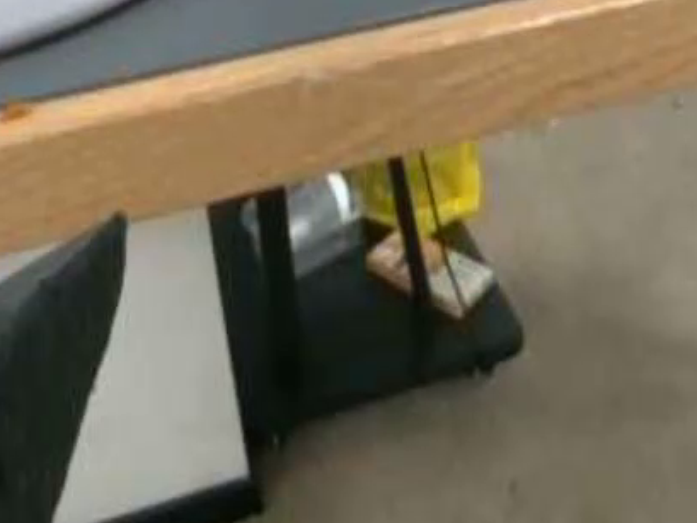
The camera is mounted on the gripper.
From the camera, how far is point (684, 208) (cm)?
Close to 156.2 centimetres.
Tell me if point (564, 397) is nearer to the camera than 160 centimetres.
Yes
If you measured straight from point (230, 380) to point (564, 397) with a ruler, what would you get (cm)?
Roughly 50.7 centimetres in a straight line.
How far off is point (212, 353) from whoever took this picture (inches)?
I'd say 43.0 inches.
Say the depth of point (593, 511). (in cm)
Its depth is about 110.1 centimetres.
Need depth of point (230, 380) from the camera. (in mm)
1108 millimetres from the camera.
